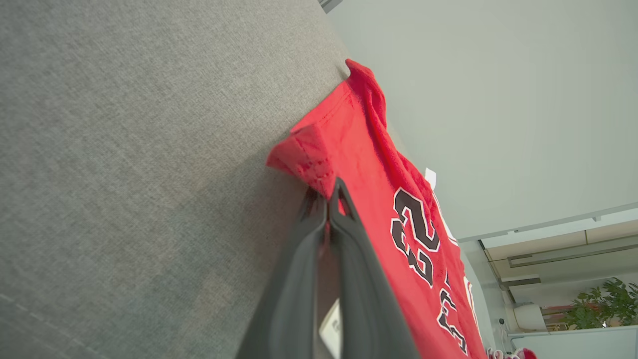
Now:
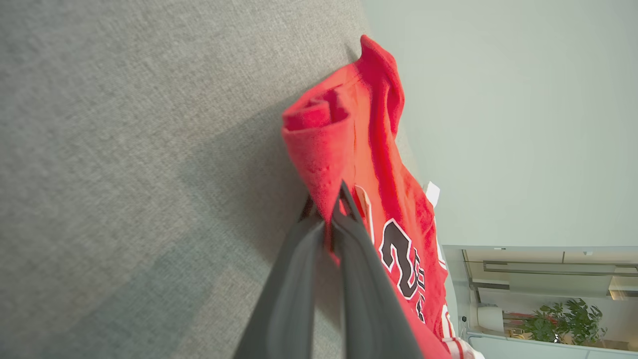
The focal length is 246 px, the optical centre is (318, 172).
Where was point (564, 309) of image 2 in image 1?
[602, 292]
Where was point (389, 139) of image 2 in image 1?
[381, 130]
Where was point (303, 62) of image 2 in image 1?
[307, 82]
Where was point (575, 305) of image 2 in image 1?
[613, 286]
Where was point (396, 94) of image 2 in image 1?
[377, 97]
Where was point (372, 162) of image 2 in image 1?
[370, 150]
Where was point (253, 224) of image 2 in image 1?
[295, 189]
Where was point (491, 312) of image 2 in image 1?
[528, 311]
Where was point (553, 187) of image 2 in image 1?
[544, 161]
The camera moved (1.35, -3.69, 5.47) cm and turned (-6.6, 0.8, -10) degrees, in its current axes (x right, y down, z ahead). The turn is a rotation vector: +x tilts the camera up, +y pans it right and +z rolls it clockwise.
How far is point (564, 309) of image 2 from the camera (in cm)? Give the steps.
Same point in image 1: (602, 292)
Lens distortion: too large to triangulate
Estimated depth ≈ 321.1 cm
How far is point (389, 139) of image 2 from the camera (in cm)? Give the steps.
Same point in image 1: (381, 130)
Lens distortion: small
With the camera's turn undone = (381, 130) rotated by (6.6, -0.8, 10) degrees = (388, 112)
Shift in y = 112 - 139 = -27 px
Pixels from centre = 112 - 172 = -60 px
Depth = (focal length × move down - pixels from centre × move ahead) / shift = (246 × (-3.69) - (-60) × 5.47) / (-27) = (-907.74 - (-328.2)) / (-27) = -579.54 / (-27) = 21.5 cm
